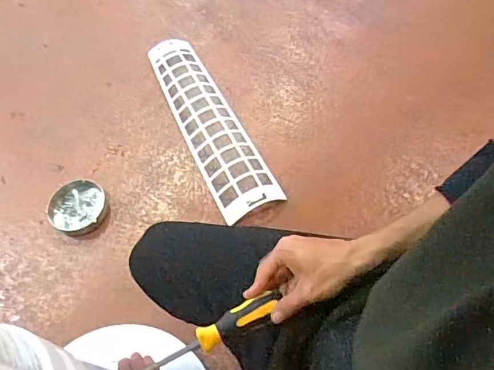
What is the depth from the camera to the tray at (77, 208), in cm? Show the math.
Edges: (46, 209), (108, 208)
Real span parallel to the image plane ≈ 13.2 cm
Span in pixels = √((108 - 46)² + (209 - 208)²) = 62 px
Focal length ≈ 460 px
Distance from the camera = focal length · real span / span in pixels = 460 · 13.2 / 62 = 97.9 cm
